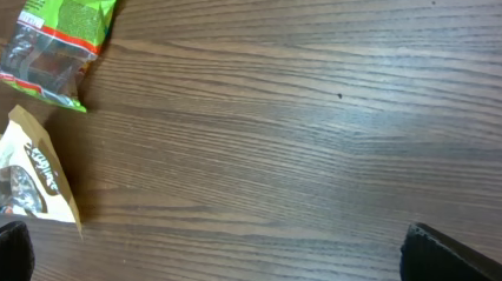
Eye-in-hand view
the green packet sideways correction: 19 cm to the left
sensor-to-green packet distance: 43 cm
